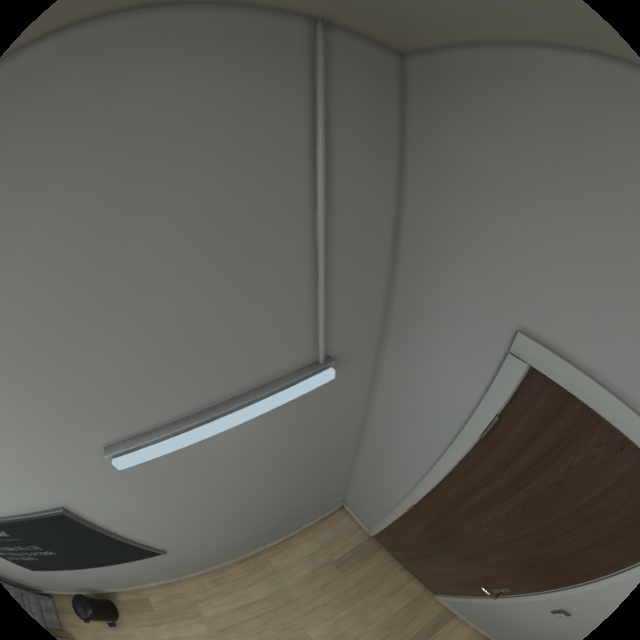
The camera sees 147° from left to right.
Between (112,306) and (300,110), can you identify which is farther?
(300,110)

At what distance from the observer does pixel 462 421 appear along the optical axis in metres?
0.55

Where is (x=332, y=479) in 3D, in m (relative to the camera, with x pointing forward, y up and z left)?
(1.177, -0.876, -0.069)

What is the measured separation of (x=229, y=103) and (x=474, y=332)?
615 millimetres

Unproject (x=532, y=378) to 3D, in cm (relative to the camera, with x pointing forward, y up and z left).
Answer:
(36.6, -11.8, -43.0)

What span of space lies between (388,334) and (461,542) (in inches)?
38.43

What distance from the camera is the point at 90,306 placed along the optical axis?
0.852 feet

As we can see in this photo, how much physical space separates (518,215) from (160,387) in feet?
2.36

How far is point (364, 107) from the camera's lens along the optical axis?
35.5cm

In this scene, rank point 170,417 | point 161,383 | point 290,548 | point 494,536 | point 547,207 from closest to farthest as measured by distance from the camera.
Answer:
point 547,207 < point 161,383 < point 170,417 < point 494,536 < point 290,548

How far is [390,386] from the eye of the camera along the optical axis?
2.547ft

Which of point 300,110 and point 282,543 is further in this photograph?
point 282,543

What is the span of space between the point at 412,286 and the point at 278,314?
332 mm

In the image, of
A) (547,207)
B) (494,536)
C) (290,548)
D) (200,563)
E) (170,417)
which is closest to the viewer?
(547,207)

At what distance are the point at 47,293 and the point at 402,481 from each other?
49.11 inches

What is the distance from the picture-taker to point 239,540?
3.305 feet

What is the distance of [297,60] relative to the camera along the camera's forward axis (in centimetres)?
24.7

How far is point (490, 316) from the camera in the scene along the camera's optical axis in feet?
1.39

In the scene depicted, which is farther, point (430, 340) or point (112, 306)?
point (430, 340)

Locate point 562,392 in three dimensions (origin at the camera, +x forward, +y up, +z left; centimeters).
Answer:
(30.7, -14.1, -47.2)

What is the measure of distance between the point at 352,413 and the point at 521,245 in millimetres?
766

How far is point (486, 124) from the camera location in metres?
0.28

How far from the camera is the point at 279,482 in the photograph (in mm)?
841
